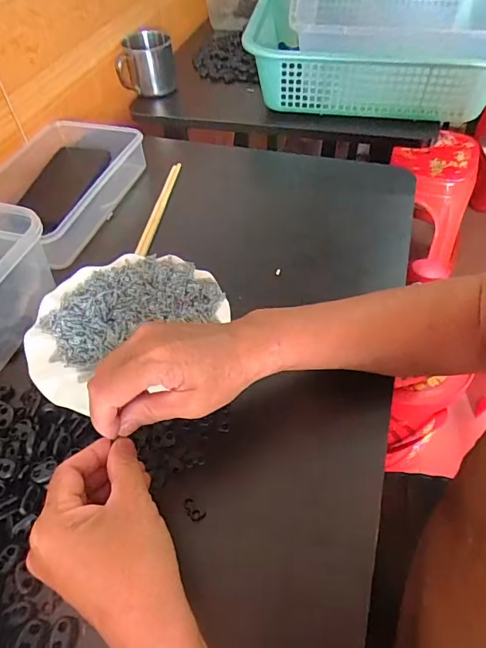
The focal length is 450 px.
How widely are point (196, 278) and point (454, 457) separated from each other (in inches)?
36.26

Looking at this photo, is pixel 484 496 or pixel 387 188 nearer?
pixel 484 496

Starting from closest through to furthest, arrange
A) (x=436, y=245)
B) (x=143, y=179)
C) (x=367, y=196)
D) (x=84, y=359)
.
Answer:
1. (x=84, y=359)
2. (x=367, y=196)
3. (x=143, y=179)
4. (x=436, y=245)

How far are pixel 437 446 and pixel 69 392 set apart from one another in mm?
969

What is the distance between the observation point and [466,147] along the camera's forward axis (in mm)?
1200

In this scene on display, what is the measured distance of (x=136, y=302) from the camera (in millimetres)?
433

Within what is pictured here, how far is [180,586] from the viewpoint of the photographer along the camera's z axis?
243mm

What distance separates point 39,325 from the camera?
42.9 cm

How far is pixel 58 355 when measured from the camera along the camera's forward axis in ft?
1.342

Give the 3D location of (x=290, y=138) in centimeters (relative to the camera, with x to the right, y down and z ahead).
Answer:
(7.2, -28.4, 68.5)

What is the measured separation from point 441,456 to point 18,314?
100.8 cm

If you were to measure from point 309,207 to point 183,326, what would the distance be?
1.019ft

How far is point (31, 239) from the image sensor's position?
0.432 metres

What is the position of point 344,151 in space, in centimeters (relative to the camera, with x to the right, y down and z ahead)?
(15.3, -26.1, 67.7)

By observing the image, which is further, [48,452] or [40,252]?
[40,252]

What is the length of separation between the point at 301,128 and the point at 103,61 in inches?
13.63

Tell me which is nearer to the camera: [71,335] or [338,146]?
[71,335]

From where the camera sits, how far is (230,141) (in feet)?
2.483

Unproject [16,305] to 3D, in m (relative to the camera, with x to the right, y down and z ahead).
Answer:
(-0.230, -0.018, 0.454)

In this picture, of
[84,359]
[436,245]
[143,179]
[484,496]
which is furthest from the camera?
[436,245]

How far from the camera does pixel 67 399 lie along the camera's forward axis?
371 millimetres

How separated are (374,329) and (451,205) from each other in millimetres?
1001

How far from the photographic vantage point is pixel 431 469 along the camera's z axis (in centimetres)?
109.3
